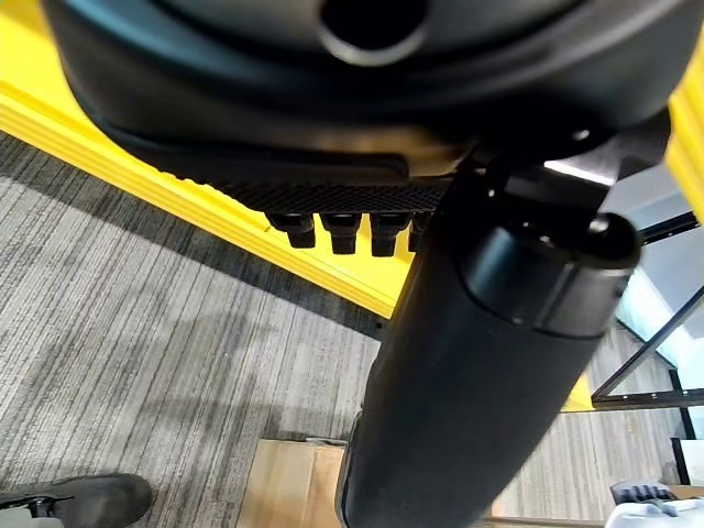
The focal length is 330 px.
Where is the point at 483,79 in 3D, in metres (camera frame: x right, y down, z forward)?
(0.017, -0.028, 0.046)

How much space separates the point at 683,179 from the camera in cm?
28.4

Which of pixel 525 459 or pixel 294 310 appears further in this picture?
pixel 294 310

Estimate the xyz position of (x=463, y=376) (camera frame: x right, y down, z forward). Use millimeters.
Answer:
(22, 22, 75)

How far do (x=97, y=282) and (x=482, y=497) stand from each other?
553 mm

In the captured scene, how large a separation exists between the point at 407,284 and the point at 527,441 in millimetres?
47

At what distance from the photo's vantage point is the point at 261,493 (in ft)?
1.572

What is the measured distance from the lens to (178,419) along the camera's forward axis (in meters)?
0.474

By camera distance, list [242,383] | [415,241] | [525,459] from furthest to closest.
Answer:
1. [242,383]
2. [415,241]
3. [525,459]

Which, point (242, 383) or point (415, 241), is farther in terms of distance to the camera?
point (242, 383)

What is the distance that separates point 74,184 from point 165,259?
0.521ft

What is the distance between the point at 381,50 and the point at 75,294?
562 mm

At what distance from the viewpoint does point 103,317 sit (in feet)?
1.498

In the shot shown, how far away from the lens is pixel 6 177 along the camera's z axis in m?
0.436

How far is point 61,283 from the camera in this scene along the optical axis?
440mm

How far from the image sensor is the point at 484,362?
73 millimetres

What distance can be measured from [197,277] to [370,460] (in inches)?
20.80

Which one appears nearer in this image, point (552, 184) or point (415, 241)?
point (552, 184)

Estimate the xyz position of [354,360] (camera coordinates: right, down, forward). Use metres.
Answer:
(-0.021, 0.166, 0.676)

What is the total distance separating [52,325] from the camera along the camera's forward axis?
42.2cm

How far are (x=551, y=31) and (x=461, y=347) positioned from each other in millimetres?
56

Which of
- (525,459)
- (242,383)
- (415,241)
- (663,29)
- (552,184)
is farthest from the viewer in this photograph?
(242,383)

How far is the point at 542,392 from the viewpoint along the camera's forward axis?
0.073 m
